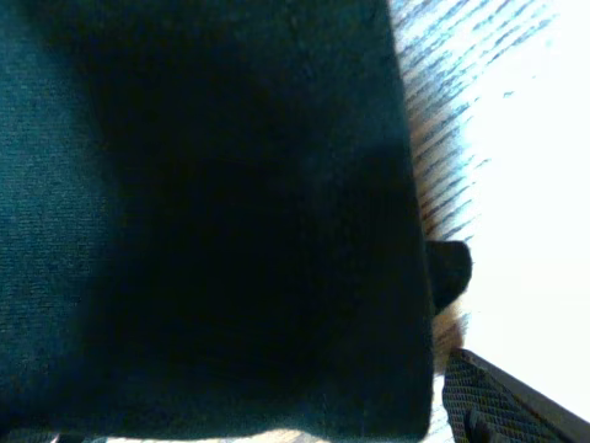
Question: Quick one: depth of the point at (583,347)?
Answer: In this image, the depth of the point at (583,347) is roughly 0.094m.

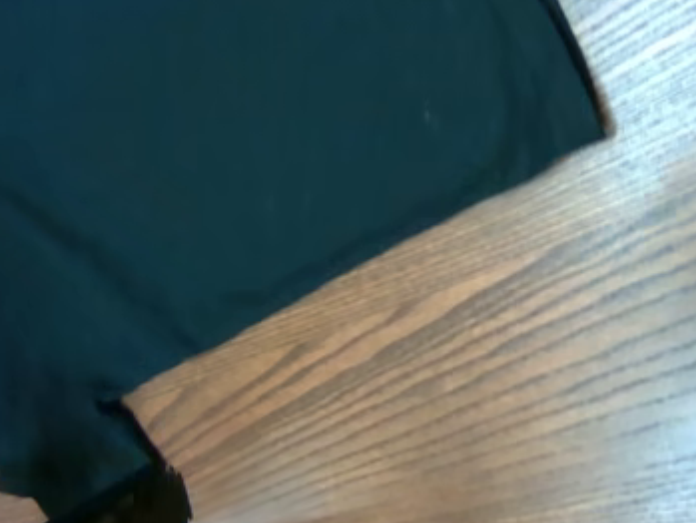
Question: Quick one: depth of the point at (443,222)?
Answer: In this image, the depth of the point at (443,222) is roughly 0.293m.

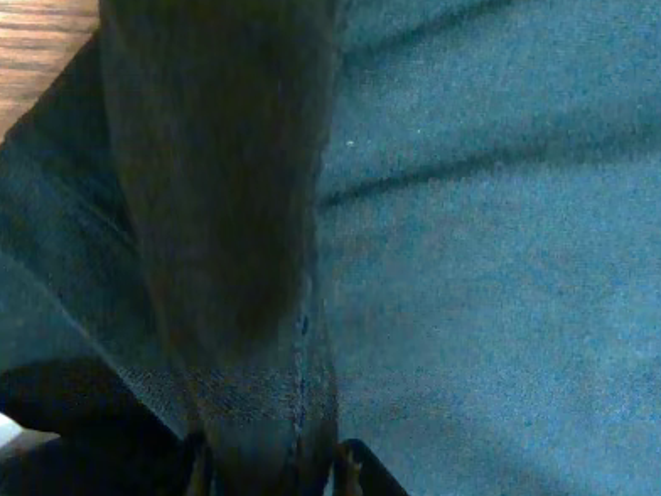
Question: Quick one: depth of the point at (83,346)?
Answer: In this image, the depth of the point at (83,346) is roughly 0.127m.

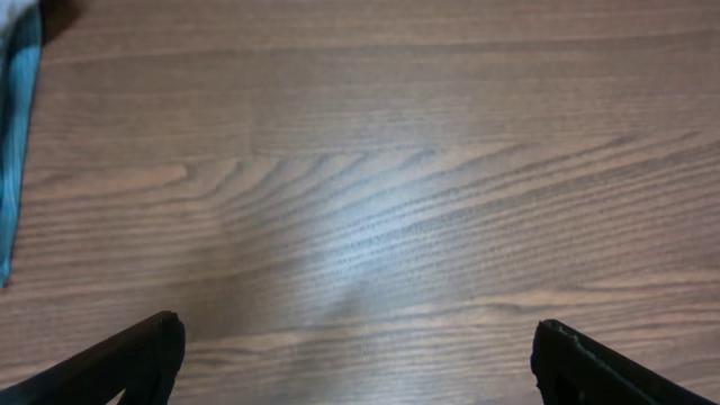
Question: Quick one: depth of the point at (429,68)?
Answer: In this image, the depth of the point at (429,68) is roughly 0.302m.

